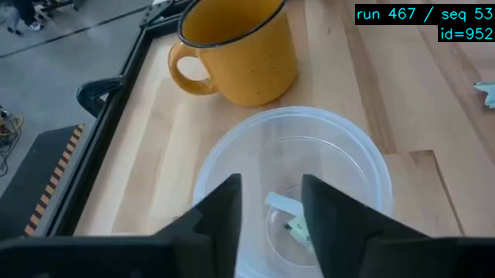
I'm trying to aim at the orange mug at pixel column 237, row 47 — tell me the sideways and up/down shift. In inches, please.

left by 0.8 and up by 2.3

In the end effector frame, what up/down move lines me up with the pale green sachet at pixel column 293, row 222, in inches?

down by 2.8

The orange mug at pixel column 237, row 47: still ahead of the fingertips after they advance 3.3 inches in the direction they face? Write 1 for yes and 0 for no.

1

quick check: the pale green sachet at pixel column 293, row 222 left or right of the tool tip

right

